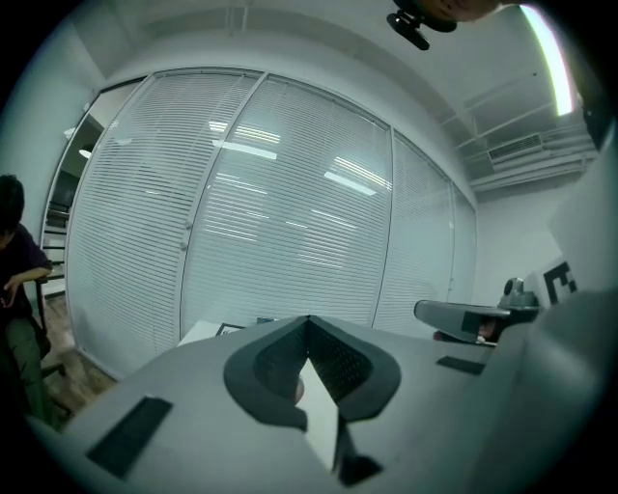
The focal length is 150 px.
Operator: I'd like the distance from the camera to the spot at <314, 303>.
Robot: 703 mm
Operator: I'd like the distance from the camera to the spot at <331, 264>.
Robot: 739 mm
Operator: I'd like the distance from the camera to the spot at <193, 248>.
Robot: 549 mm
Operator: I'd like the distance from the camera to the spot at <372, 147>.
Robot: 874 mm
